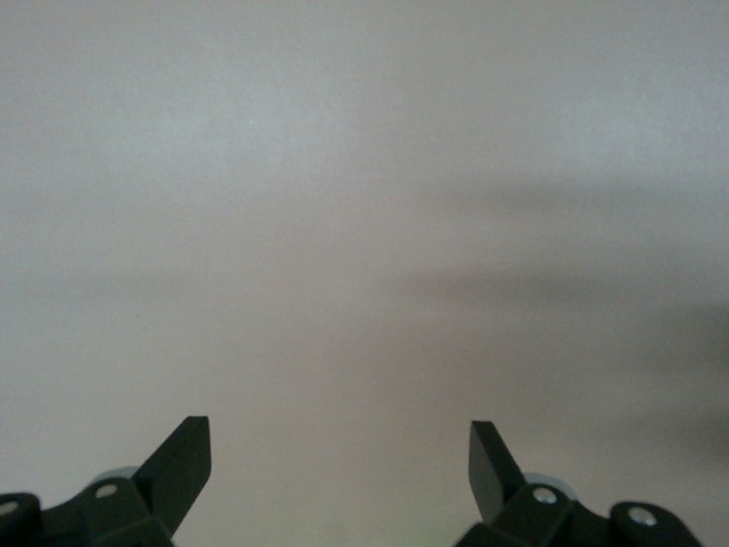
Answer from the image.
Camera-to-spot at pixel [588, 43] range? 429 millimeters
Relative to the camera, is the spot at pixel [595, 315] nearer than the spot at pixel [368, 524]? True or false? true
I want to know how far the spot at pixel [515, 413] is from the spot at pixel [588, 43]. 406 millimeters
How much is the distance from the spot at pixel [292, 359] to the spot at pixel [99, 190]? 289 millimeters
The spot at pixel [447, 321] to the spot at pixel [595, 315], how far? 166 millimeters
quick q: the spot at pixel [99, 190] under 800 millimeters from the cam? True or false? true
